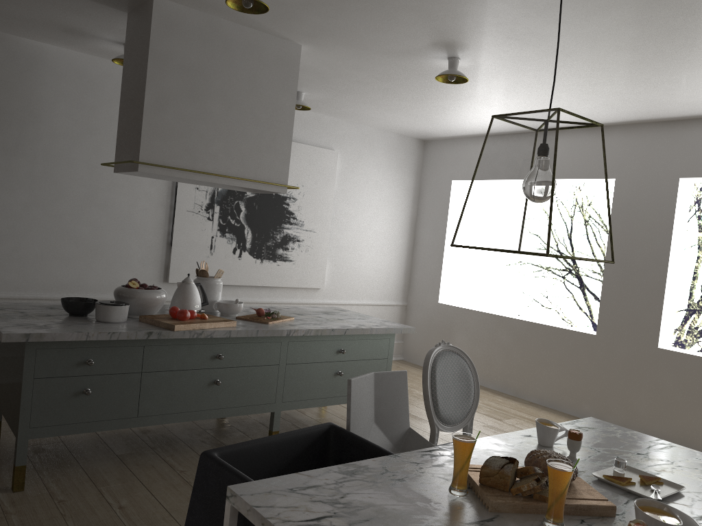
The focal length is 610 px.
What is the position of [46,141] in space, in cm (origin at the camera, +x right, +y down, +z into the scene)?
(-214, -85, 427)

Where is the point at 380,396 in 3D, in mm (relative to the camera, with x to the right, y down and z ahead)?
(119, 531, 2420)

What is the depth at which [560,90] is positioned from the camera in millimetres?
4027

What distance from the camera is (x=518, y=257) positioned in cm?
600

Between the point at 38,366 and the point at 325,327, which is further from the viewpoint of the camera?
the point at 325,327

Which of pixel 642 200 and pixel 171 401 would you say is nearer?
pixel 171 401

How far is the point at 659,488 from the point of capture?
1.88 m

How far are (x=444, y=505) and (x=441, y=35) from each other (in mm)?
2456

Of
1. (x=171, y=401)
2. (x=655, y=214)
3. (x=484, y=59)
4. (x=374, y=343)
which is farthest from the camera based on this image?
(x=655, y=214)

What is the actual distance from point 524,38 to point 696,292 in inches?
108

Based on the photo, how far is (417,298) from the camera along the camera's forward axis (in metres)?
6.48

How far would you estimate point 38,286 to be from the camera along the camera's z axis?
4.33 metres

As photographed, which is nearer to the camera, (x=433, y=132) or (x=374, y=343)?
(x=374, y=343)

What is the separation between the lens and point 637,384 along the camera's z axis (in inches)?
181

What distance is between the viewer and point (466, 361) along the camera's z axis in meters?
2.86

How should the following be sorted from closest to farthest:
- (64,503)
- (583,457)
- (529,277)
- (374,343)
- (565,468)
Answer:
1. (565,468)
2. (583,457)
3. (64,503)
4. (374,343)
5. (529,277)

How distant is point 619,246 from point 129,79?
3727mm

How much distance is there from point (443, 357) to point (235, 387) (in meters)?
1.19

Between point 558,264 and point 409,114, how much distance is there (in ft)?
6.42

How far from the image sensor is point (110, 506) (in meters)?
2.62

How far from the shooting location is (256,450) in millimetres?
1912

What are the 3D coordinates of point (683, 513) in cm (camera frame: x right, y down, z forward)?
(82, 62, 150)

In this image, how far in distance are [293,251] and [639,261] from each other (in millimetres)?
2891
